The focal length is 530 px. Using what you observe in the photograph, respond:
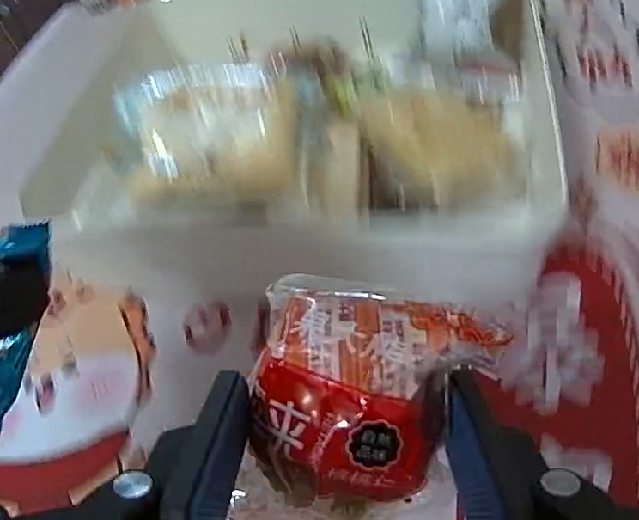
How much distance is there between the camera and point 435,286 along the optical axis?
0.812 feet

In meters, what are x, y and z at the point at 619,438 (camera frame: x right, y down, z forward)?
(0.142, 0.086, 0.210)

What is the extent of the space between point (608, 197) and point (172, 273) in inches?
10.33

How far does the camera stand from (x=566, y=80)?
0.343m

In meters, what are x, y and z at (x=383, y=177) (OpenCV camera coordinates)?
(0.037, -0.047, 0.299)

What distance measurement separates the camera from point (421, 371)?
10.2 cm

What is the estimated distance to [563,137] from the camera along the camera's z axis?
315 millimetres

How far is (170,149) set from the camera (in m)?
0.298

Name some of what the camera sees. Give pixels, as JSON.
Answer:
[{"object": "clear wrapper", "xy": [342, 402]}]

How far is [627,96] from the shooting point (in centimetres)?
32.0

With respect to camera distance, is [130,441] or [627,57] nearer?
[130,441]

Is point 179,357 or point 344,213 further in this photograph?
point 179,357

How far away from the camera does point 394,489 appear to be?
3.93 inches

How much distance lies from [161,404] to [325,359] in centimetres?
21.6

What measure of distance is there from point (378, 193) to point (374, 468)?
21.5 centimetres

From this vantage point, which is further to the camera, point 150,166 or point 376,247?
point 150,166

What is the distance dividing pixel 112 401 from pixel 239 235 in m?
0.146

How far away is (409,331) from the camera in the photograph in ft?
0.351
